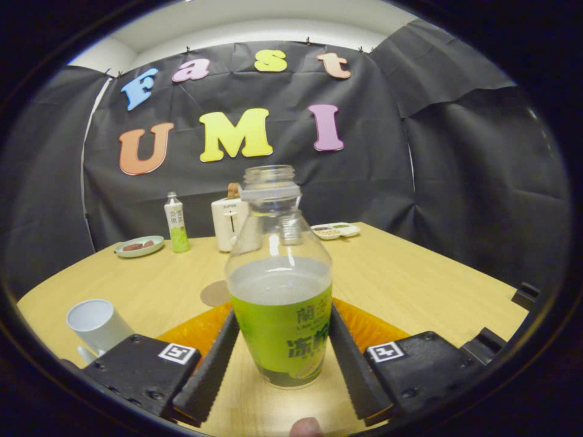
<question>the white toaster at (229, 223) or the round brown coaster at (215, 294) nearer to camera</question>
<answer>The round brown coaster</answer>
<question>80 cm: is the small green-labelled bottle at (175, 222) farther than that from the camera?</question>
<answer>No</answer>
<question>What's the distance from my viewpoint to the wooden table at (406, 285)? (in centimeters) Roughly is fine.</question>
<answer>About 28 cm</answer>
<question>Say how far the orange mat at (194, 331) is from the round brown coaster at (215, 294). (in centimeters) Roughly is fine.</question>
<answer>About 23 cm</answer>
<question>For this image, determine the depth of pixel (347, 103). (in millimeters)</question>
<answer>About 812 mm</answer>
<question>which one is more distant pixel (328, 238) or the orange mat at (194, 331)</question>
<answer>Pixel (328, 238)</answer>
